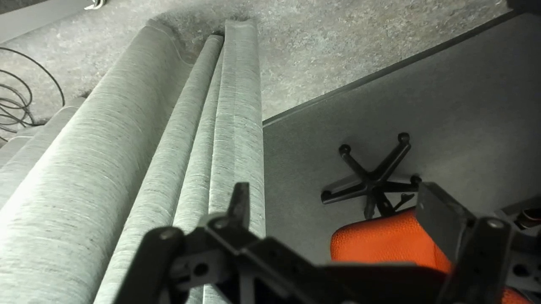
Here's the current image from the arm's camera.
Work out how far pixel 125,27 is from pixel 6,71. (Unit: metres) Digits only.
Answer:
0.61
between pixel 382,53 and pixel 313,138 which is further from camera
Answer:
pixel 313,138
the depth at the floor located at 312,63 in metres? Digits only. (Use absent if it's out of view.)
Answer:
1.42
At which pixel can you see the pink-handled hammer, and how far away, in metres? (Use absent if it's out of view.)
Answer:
absent
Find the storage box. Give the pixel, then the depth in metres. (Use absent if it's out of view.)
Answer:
absent
